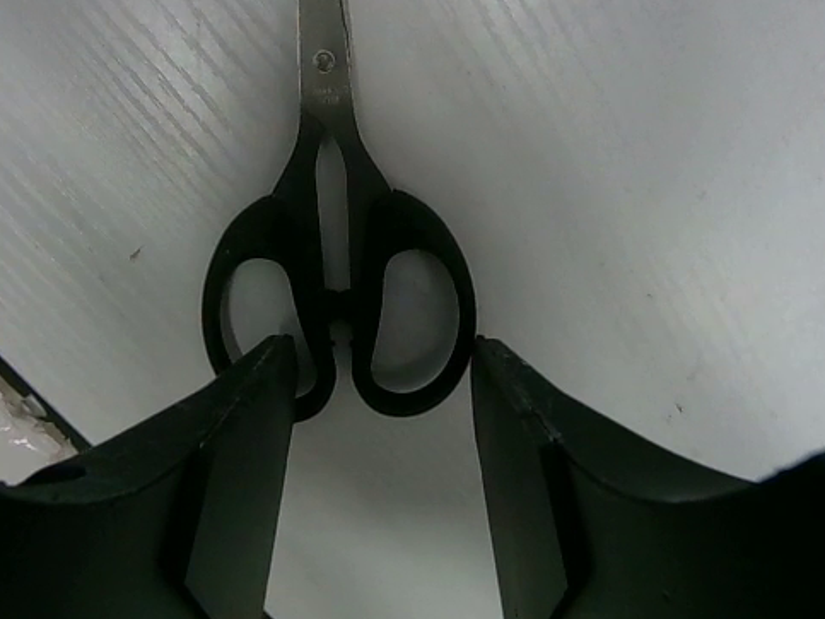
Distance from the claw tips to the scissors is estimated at 34 mm.
